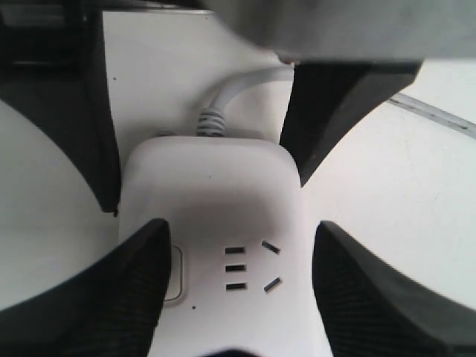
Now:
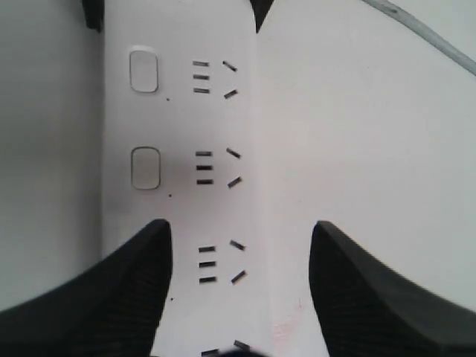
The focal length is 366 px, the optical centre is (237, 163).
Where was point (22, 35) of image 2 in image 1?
[30, 219]
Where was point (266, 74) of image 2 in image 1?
[313, 223]
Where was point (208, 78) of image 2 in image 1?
[244, 270]
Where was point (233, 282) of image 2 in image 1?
moved
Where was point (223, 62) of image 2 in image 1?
[262, 245]
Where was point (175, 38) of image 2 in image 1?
[204, 224]
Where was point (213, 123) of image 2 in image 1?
[251, 332]
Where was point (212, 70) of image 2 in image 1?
[249, 259]
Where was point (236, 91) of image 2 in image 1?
[279, 283]
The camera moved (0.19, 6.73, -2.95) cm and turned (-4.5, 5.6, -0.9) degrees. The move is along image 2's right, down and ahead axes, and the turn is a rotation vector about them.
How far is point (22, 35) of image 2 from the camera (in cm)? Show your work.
Match in image 1: (30, 219)
Lens distortion: small
Without the rotation = (30, 219) rotated by (4.5, -5.6, 0.9) degrees = (-19, 189)
Shift in y = 189 - 35 = 154 px
Pixels from centre = 189 - 163 = 26 px
Depth = (focal length · move down - pixels from centre · move ahead) / shift = (366 · 6.73 - 26 · (-2.95)) / 154 = (2463.18 - (-76.7)) / 154 = 2539.88 / 154 = 16.5 cm
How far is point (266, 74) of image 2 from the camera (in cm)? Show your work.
Match in image 1: (313, 223)
Lens distortion: small
Without the rotation = (313, 223) rotated by (4.5, -5.6, 0.9) degrees = (275, 194)
Shift in y = 194 - 74 = 120 px
Pixels from centre = 194 - 163 = 31 px
Depth = (focal length · move down - pixels from centre · move ahead) / shift = (366 · 6.73 - 31 · (-2.95)) / 120 = (2463.18 - (-91.45)) / 120 = 2554.63 / 120 = 21.3 cm
